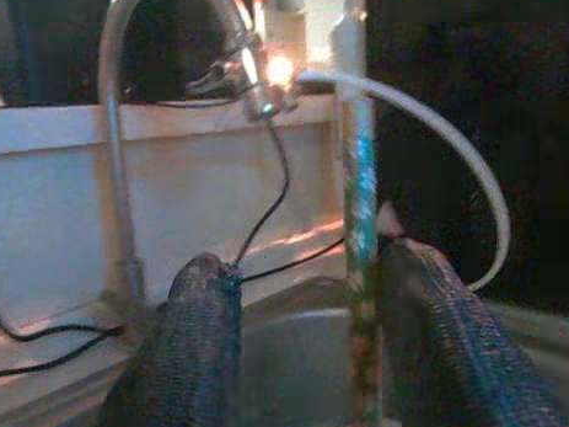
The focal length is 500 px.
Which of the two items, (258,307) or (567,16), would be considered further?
(258,307)

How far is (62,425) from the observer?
39.8 cm

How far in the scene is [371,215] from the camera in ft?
0.346

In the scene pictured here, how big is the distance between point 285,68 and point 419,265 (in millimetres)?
281

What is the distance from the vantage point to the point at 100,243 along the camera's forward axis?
0.504 metres

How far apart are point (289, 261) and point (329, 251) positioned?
77 mm

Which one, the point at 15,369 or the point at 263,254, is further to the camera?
the point at 263,254

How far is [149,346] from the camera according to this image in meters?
0.070

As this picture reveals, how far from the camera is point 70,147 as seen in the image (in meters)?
0.479

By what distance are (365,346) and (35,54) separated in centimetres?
54.3

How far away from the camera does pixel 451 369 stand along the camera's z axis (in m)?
0.066

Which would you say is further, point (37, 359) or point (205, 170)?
point (205, 170)

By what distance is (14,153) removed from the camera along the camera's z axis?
0.441m

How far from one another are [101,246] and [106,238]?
10 mm

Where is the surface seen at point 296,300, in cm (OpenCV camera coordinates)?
(1.4, 10.9, 61.2)

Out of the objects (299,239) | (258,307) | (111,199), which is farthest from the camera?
(299,239)

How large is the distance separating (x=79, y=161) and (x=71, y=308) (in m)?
0.147

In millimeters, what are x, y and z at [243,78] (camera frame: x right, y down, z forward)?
(-27, -87, 329)

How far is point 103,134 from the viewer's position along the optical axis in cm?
45.4

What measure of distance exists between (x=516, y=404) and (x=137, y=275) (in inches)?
18.34

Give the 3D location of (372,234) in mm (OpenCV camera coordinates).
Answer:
(18, 5, 104)

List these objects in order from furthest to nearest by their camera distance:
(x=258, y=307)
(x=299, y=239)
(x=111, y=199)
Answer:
(x=299, y=239) > (x=258, y=307) > (x=111, y=199)

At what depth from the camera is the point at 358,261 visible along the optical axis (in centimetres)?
10.4
